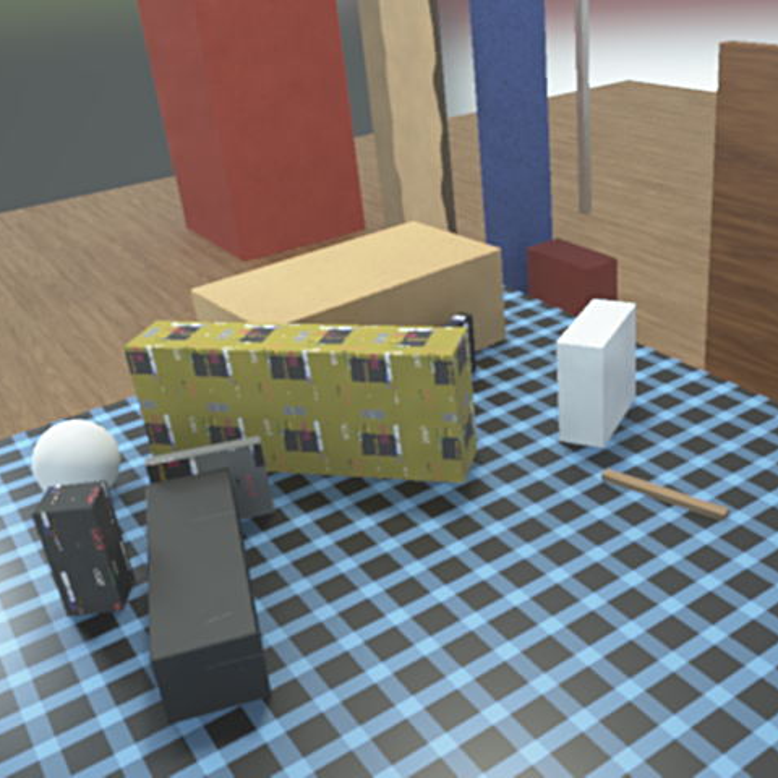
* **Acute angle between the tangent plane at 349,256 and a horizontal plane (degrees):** 0°
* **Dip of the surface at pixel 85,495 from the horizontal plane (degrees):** 1°
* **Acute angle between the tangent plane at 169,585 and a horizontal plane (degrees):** 0°
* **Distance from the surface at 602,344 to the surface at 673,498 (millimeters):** 115 millimetres
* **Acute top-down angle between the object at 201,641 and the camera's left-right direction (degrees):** 77°
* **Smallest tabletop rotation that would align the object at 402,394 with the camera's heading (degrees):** 70°
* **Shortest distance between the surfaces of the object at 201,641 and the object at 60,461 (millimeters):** 64 millimetres
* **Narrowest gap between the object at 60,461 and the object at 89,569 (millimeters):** 81 millimetres
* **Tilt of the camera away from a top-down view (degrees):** 63°
